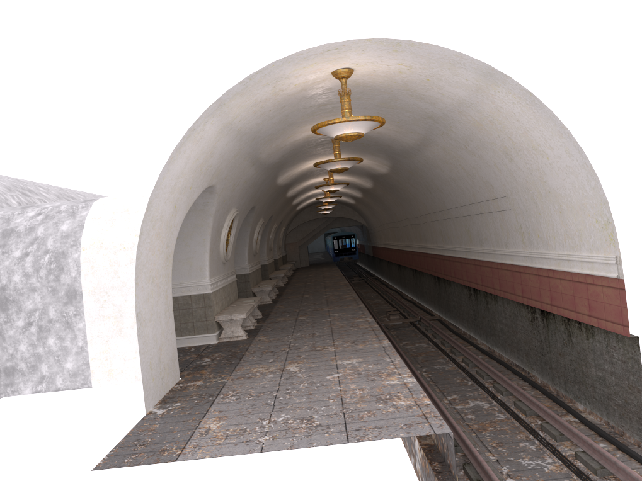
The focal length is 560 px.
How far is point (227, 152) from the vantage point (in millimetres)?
8673

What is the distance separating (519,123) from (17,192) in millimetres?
9113

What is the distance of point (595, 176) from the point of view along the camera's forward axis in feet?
21.2

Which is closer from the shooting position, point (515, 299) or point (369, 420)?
point (369, 420)

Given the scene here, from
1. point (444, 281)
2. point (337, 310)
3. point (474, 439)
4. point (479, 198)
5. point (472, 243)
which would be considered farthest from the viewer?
point (444, 281)

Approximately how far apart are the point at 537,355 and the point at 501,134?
13.1ft

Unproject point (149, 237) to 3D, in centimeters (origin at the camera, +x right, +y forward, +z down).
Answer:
(-207, 673, -4)

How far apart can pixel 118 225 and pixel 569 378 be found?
23.4ft

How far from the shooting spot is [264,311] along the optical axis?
15.0 metres

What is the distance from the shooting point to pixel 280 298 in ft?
59.4

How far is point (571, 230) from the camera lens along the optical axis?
7522 mm

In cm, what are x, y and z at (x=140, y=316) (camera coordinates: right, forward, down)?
(-211, 653, 90)

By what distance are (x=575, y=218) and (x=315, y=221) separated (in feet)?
95.5

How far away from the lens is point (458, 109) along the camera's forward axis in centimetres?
827

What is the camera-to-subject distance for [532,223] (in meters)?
8.78

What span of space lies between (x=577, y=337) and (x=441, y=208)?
673cm

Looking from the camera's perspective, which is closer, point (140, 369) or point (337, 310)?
point (140, 369)

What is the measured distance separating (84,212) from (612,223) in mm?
7289

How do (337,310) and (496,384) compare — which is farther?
(337,310)

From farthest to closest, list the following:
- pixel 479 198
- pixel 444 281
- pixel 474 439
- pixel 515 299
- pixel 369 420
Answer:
pixel 444 281 > pixel 479 198 > pixel 515 299 > pixel 474 439 > pixel 369 420

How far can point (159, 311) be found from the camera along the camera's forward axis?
7304 mm

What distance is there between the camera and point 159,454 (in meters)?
5.04

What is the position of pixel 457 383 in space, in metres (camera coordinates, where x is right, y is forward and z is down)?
(2.53, 10.32, 2.65)
